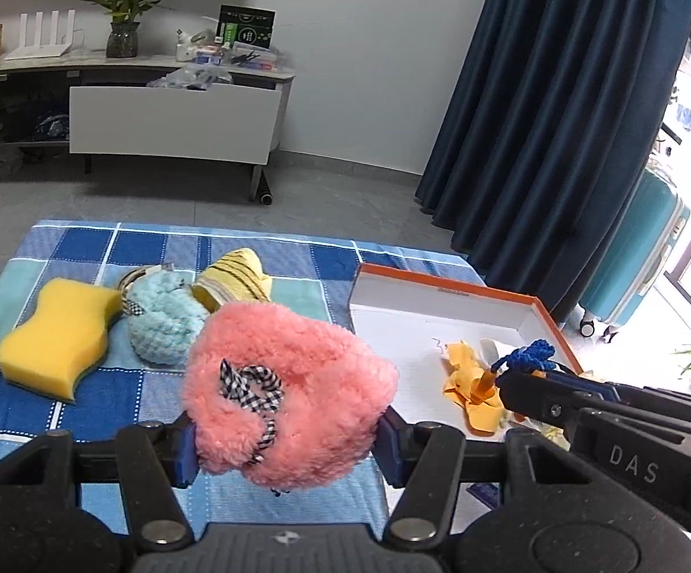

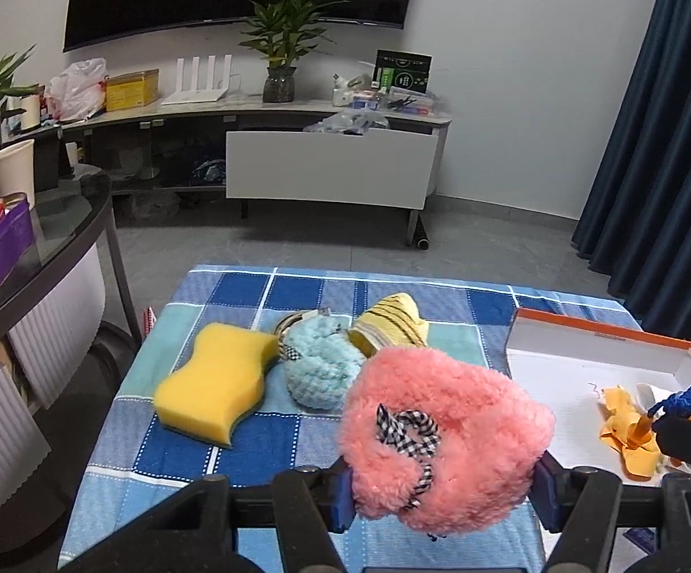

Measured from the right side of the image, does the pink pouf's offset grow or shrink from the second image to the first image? Grow
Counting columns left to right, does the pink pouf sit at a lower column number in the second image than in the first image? No
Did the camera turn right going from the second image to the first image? Yes
